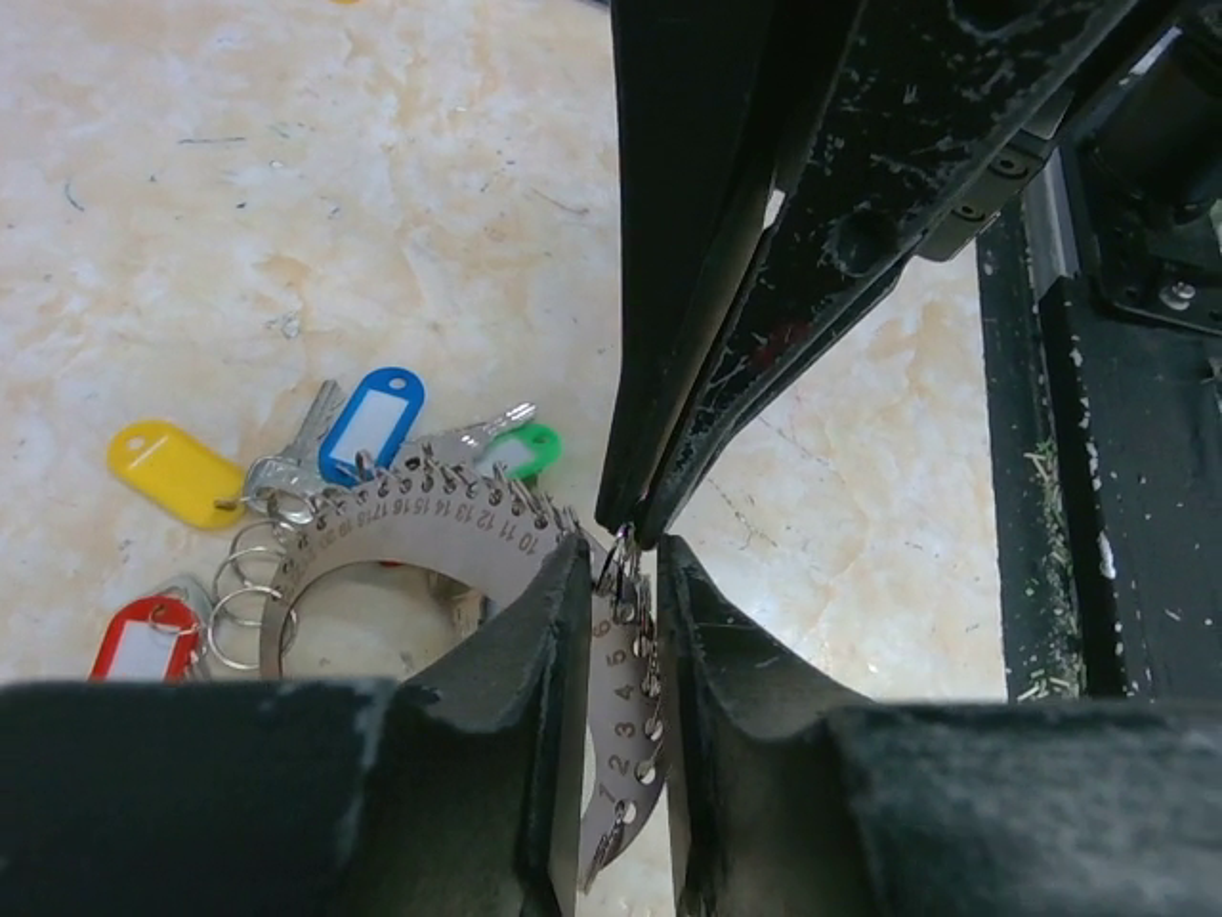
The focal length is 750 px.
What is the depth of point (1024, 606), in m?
0.276
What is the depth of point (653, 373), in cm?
12.1
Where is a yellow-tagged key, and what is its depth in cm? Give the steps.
Pixel: (155, 457)
Edge pixels: (158, 505), (199, 442)
Span in the image = sqrt((199 - 158)**2 + (505 - 442)**2) = 75 px
Physical span ~ 2.2 cm
Distance from the camera = focal length * physical span / span in the image = 750 * 2.2 / 75 = 22.0 cm
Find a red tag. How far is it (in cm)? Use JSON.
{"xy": [149, 640], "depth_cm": 20.3}
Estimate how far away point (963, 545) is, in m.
0.265
